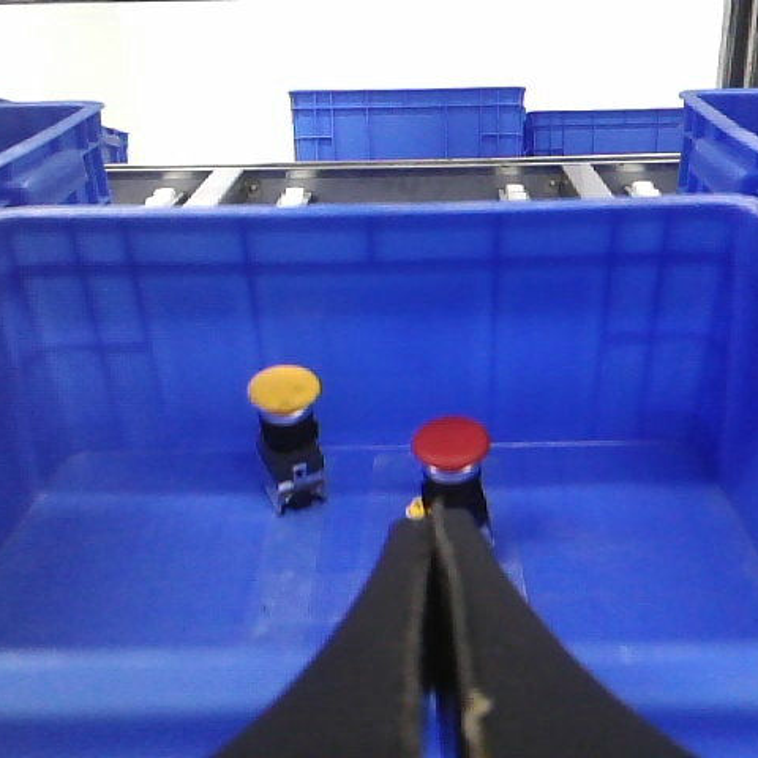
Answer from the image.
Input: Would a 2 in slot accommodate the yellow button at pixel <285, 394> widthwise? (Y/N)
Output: Y.
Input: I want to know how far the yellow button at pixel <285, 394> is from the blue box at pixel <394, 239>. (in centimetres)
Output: ~10.3 cm
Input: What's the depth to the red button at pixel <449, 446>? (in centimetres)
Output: It's roughly 37.4 cm from the lens.
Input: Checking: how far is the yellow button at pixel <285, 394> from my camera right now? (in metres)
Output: About 0.415 m from the camera.
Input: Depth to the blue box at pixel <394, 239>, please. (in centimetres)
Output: That's 42.7 cm.
